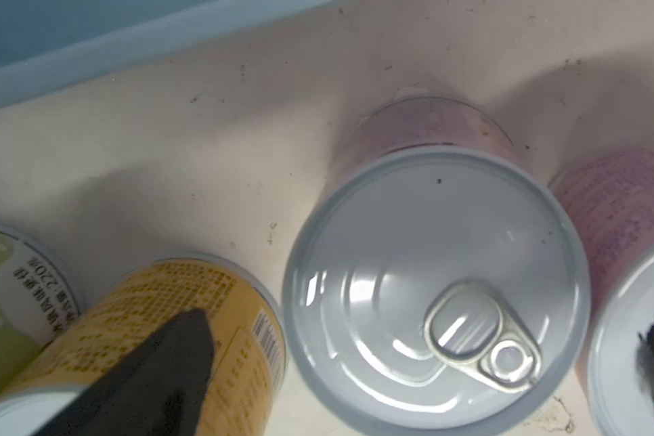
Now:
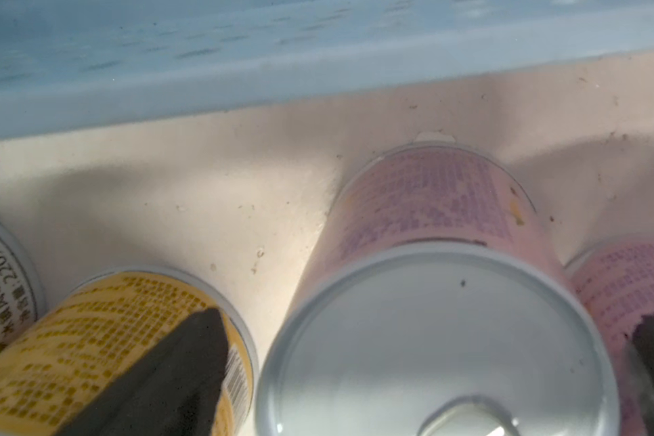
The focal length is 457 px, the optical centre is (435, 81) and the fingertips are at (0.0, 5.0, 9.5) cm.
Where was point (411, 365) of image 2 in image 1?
[408, 259]
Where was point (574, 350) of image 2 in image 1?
[542, 223]
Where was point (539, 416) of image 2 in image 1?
[524, 287]
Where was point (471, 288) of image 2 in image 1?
[446, 184]
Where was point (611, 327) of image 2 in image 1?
[584, 220]
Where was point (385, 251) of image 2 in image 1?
[369, 165]
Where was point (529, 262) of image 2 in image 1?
[493, 154]
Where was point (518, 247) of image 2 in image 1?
[484, 146]
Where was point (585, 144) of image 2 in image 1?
[545, 75]
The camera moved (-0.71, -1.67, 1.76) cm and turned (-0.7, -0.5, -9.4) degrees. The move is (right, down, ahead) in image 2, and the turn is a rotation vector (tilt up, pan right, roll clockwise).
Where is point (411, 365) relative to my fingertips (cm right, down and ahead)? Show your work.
Match in image 1: (408, 259)
Lens distortion: small
With the camera's turn undone = (408, 259) rotated by (0.7, 0.5, 9.4) degrees = (384, 246)
Disparity in y = 246 - 365 = -119 px
Pixels from centre = 246 - 81 = 165 px
Depth = (focal length * move down - pixels from centre * move ahead) / disparity = (457 * (-1.67) - 165 * 1.76) / (-119) = (-763.19 - 290.4) / (-119) = -1053.59 / (-119) = 8.9 cm
Right of the camera ~ -0.5 cm
Down from the camera ~ 5.1 cm
Offset = (right, down, depth) - fingertips = (-0.5, 5.1, 8.9) - (0.0, 5.0, 9.5) = (-0.5, 0.1, -0.6) cm
If I closed now, would that point be between the fingertips? yes
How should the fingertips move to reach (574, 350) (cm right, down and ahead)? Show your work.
Match in image 1: (542, 223)
Lens distortion: small
With the camera's turn undone = (542, 223) rotated by (0.7, 0.5, 9.4) degrees = (522, 233)
Disparity in y = 233 - 350 = -117 px
Pixels from centre = 233 - 81 = 152 px
Depth = (focal length * move down - pixels from centre * move ahead) / disparity = (457 * (-1.67) - 152 * 1.76) / (-117) = (-763.19 - 267.52) / (-117) = -1030.71 / (-117) = 8.8 cm
Right of the camera ~ 2.7 cm
Down from the camera ~ 4.9 cm
Offset = (right, down, depth) - fingertips = (2.7, 4.9, 8.8) - (0.0, 5.0, 9.5) = (2.7, -0.1, -0.7) cm
If I closed now, would that point be between the fingertips? maybe
